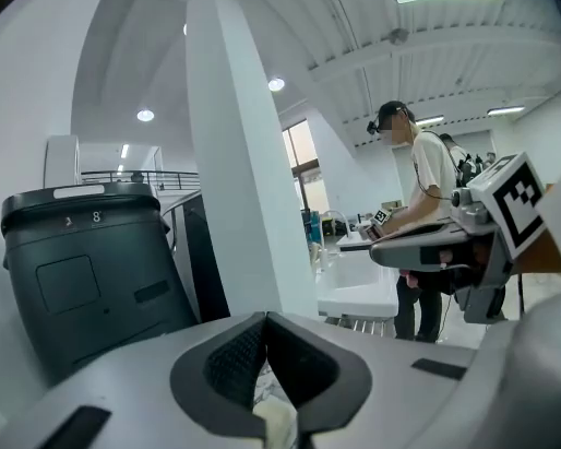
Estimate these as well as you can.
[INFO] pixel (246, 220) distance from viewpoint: 40.9 cm
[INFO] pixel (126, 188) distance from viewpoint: 33.6 cm
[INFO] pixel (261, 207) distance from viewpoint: 38.0 cm
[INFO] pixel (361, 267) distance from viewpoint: 93.6 cm
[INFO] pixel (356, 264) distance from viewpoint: 97.5 cm
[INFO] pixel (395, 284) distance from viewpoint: 56.5 cm
